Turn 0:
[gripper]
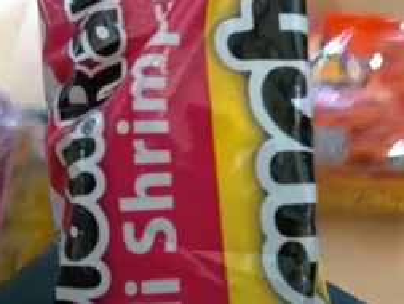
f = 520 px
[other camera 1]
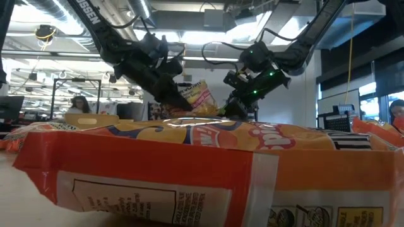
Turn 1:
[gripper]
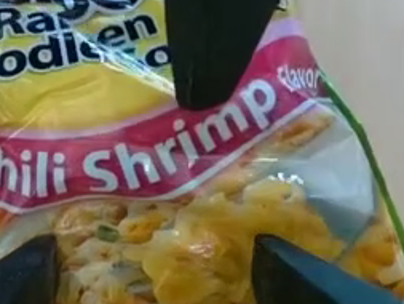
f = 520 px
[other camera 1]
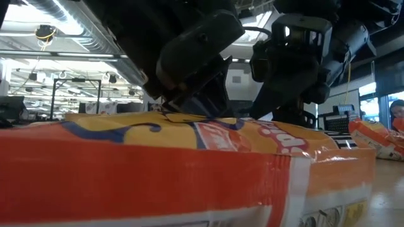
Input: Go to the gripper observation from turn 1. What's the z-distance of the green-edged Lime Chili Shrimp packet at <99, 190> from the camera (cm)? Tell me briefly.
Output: Somewhere near 11.5 centimetres.
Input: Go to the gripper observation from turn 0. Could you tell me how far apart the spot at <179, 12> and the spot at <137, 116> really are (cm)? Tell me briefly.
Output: 1.6 centimetres or so.
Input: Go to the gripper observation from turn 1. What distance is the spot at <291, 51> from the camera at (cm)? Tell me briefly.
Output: Close to 13.2 centimetres.
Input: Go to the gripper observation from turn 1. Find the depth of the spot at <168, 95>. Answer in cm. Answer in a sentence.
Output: The camera is 12.4 centimetres from the spot at <168, 95>.
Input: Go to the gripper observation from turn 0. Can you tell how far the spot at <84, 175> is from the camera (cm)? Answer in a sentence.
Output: I'd estimate 6.6 centimetres.
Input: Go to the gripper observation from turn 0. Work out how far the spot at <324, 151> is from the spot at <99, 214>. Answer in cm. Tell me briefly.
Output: About 16.5 centimetres, straight-line.
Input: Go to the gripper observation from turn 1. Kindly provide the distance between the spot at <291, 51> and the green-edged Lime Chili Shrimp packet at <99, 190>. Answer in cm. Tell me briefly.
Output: approx 5.8 centimetres
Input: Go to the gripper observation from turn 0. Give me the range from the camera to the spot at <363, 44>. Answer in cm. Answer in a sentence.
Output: The depth is 26.8 centimetres.
